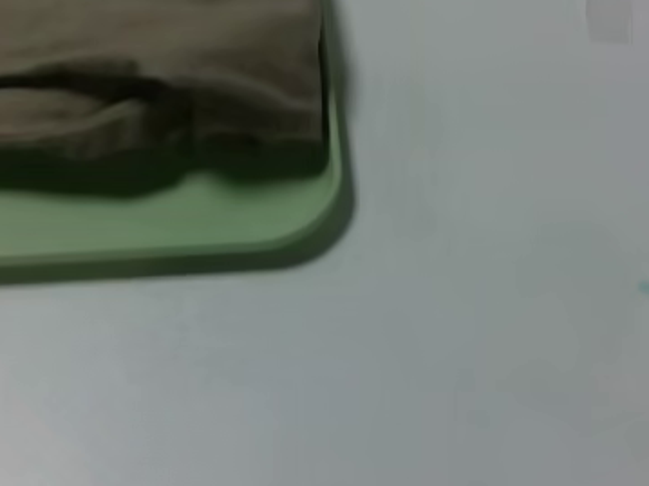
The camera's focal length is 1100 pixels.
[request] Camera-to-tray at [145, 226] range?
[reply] about 40.6 cm
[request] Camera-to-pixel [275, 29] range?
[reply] about 39.8 cm
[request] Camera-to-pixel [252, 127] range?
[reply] about 39.4 cm
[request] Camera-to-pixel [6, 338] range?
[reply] about 38.4 cm
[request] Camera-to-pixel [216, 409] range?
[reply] about 37.1 cm
